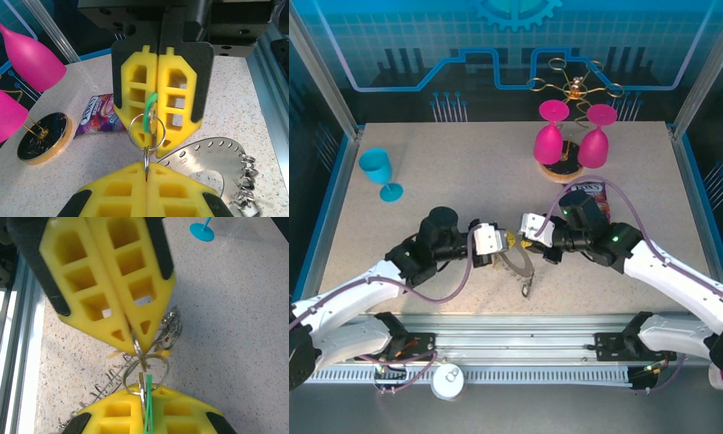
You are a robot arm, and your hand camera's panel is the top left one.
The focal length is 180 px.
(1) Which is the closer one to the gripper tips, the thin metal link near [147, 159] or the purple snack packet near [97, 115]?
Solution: The thin metal link.
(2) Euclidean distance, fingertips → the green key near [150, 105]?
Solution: 3.6 cm.
